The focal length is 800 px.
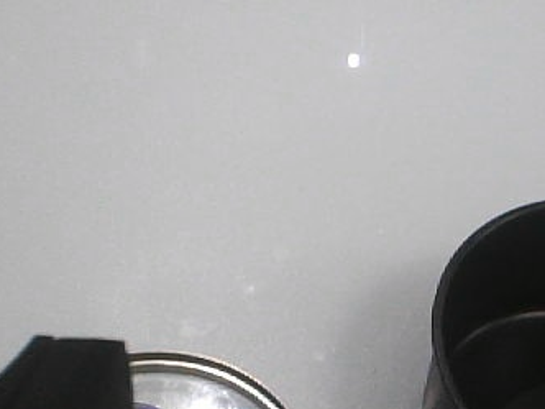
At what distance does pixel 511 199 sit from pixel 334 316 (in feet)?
0.48

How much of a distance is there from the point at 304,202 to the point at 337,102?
0.333 feet

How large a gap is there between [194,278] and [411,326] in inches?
4.92

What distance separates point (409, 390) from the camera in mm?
408

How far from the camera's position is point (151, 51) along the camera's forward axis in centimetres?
60.8

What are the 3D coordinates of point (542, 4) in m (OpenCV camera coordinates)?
(0.224, -0.167, 0.653)

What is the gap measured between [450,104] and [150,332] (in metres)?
0.27

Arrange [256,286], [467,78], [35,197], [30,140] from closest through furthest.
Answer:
[256,286], [35,197], [30,140], [467,78]

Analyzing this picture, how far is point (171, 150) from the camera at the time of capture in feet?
1.75

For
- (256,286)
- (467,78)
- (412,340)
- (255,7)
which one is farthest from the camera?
(255,7)

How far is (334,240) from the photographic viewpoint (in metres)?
0.48

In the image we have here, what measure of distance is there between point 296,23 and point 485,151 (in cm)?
19.2

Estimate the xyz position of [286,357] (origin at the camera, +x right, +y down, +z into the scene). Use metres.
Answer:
(0.007, 0.080, 0.424)

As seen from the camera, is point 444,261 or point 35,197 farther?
point 35,197

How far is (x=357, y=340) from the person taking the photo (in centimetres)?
42.9

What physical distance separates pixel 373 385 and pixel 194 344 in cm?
9.7

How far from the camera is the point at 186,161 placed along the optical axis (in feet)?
1.73

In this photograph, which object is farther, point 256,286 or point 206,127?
point 206,127

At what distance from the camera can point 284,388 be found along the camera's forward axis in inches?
16.21

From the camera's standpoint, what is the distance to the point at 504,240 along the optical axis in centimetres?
38.0

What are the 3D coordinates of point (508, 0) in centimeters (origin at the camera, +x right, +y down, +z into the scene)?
(19.5, -16.9, 65.6)

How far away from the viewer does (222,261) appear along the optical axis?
46.9 cm

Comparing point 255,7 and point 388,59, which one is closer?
point 388,59
